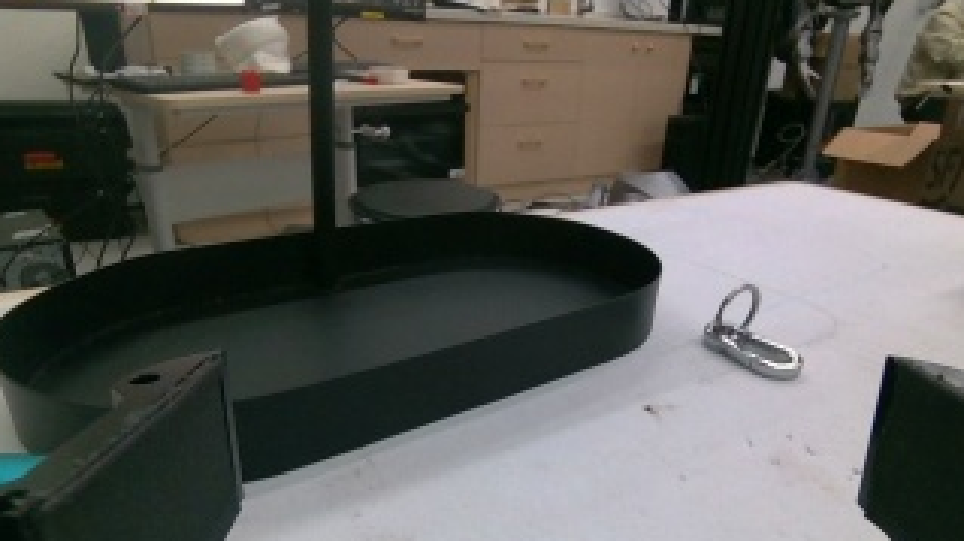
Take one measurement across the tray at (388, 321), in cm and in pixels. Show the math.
Real size ≈ 24.8 cm
Edges: (4, 393), (653, 305)
Size in pixels = sqrt((653 - 4)^2 + (393 - 305)^2) = 655 px
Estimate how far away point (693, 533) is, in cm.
19.3
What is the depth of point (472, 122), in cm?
287.2
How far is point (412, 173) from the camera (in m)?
2.900
